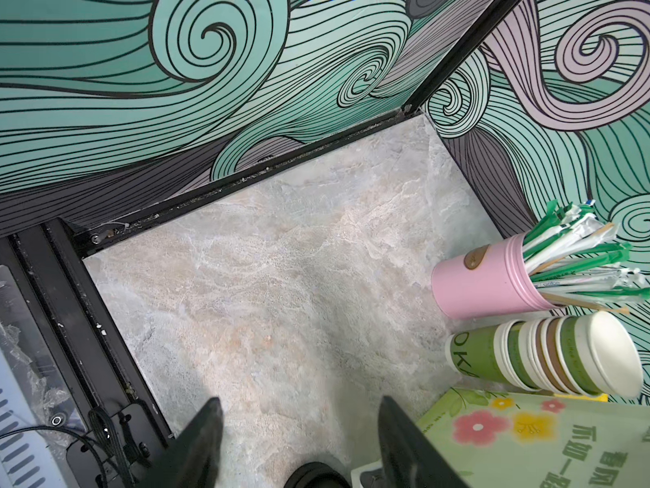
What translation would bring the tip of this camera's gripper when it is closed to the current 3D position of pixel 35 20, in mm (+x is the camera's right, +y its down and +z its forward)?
(-172, -183, 63)

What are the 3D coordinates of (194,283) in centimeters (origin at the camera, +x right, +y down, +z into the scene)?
(-17.2, 4.9, 34.2)

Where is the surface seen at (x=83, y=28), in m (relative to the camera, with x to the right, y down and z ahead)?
(-0.166, -0.139, 0.175)

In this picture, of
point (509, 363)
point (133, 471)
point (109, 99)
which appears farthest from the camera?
point (509, 363)

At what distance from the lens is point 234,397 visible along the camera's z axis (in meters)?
0.325

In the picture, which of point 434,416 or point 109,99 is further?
point 434,416

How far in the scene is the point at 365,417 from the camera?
38.9cm

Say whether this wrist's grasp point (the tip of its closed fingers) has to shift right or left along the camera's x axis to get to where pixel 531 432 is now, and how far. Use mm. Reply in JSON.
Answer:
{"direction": "right", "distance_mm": 229}

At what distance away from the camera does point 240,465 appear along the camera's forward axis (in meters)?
0.307

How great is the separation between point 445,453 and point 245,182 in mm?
458

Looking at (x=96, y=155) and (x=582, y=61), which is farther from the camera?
(x=582, y=61)

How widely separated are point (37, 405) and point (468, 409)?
502 mm

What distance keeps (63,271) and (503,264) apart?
0.564m

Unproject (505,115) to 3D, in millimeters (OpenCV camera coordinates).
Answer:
(367, -247, 605)

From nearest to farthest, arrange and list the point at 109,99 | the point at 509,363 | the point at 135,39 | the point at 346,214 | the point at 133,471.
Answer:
the point at 135,39 < the point at 109,99 < the point at 133,471 < the point at 509,363 < the point at 346,214

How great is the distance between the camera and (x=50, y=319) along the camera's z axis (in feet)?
0.880

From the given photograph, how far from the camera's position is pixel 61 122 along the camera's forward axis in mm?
214

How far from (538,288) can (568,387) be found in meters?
0.129

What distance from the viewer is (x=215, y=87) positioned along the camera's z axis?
0.954 feet

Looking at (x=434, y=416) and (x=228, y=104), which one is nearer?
(x=228, y=104)

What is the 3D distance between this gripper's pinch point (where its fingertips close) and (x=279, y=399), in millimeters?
292

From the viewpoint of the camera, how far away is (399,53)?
477 millimetres

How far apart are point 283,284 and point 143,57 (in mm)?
282

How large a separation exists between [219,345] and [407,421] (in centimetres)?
30.8

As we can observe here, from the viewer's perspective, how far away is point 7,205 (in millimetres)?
244

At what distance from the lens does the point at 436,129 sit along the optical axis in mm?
690

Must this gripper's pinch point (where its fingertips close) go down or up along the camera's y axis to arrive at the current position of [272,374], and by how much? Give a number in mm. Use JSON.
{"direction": "down", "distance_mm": 108}
